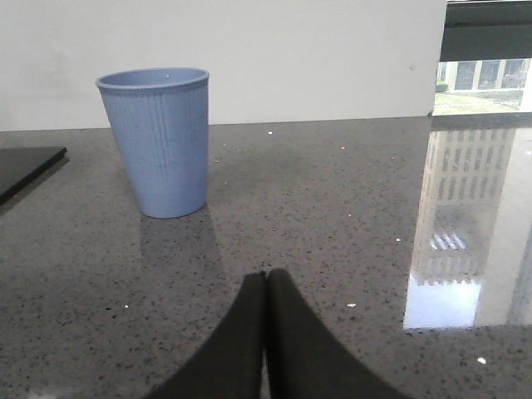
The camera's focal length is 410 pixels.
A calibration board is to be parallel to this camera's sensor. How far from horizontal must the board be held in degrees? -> 64
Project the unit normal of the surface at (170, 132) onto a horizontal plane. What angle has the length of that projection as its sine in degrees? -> 82
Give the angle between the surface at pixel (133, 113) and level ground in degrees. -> 82
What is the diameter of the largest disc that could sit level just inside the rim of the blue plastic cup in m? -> 0.08
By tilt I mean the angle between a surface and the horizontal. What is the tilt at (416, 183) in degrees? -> 0
